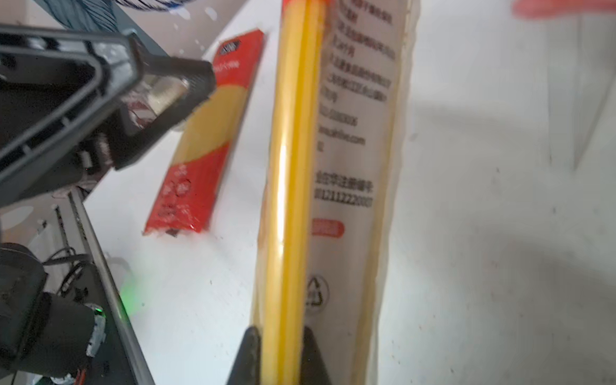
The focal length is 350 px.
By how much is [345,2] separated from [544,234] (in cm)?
20.2

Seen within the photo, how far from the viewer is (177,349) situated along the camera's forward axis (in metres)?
0.324

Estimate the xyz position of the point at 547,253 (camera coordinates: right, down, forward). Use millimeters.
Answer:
(136, 30, 223)

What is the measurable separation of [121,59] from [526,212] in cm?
24.0

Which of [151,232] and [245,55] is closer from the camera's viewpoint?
[151,232]

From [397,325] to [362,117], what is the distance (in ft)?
0.596

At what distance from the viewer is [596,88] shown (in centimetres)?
24.7

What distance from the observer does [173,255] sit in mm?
382

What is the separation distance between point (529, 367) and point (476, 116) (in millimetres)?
159

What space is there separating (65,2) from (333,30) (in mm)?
597

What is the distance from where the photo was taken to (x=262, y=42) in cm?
48.8

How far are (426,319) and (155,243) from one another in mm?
301

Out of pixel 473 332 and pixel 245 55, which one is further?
pixel 245 55

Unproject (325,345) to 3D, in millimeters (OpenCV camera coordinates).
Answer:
(4, 37, 102)

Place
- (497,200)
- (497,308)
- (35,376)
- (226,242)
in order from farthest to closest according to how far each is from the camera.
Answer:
(35,376), (226,242), (497,200), (497,308)

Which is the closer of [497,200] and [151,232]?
[497,200]

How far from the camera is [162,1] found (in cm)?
56.8

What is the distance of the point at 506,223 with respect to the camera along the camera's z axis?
240 mm

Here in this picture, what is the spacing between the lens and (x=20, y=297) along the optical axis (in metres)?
0.292

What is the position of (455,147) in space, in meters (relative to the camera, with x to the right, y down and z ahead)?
(0.111, -0.034, 0.279)

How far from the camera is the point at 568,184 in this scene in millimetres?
232

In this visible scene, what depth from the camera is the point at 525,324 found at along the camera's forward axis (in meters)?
0.214

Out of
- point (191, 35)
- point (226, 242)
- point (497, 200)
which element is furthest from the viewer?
point (191, 35)
